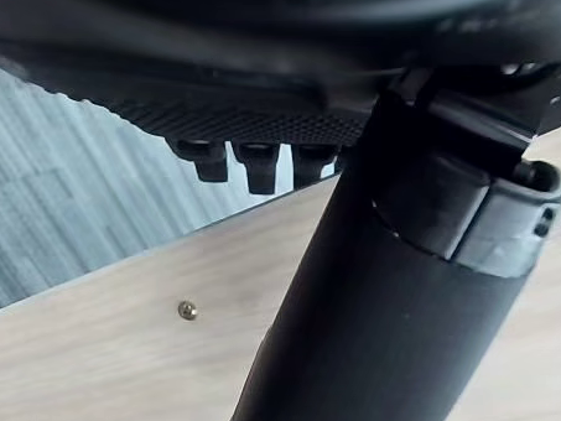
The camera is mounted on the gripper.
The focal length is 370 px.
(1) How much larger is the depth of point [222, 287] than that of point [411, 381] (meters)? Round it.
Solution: 0.13
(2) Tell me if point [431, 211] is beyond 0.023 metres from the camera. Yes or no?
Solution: yes
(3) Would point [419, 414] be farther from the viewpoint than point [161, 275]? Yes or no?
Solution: no
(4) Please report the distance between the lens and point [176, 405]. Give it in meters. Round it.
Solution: 0.19
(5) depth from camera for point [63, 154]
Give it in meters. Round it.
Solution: 0.91
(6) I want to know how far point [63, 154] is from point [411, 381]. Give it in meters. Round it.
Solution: 1.01
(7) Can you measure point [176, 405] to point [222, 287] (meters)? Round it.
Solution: 0.08
